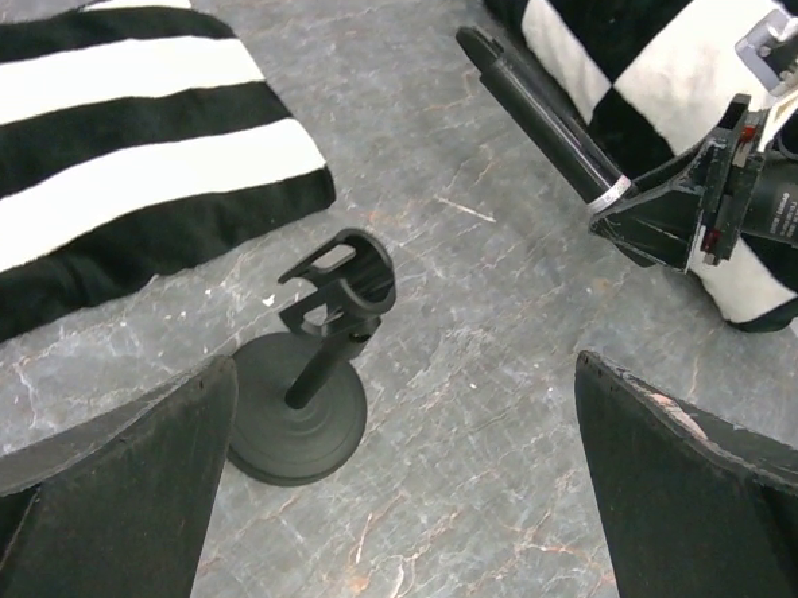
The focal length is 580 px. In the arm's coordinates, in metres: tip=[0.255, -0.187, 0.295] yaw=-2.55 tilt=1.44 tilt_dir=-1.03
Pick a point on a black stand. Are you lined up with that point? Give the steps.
Black stand: pixel (299, 418)
Going straight down, the gripper lands at: (245, 535)
Error right in the picture: about 0.024 m
Error up in the picture: about 0.075 m
Picture right, in the arm's axes = (cos(yaw), sin(yaw)) = (cos(-2.55), sin(-2.55)) = (-0.830, -0.558)
Picture up, in the arm's axes = (-sin(yaw), cos(yaw)) = (0.558, -0.830)
Move = error right * picture right + error up * picture up = 0.024 * (-0.830, -0.558) + 0.075 * (0.558, -0.830) = (0.022, -0.076) m
Target = tip + move = (0.255, -0.187) + (0.022, -0.076) = (0.277, -0.263) m
Length of the move = sqrt(0.022^2 + (-0.076)^2) = 0.079 m
Lined up (within 0.02 m)? 0.079 >= 0.02, so no
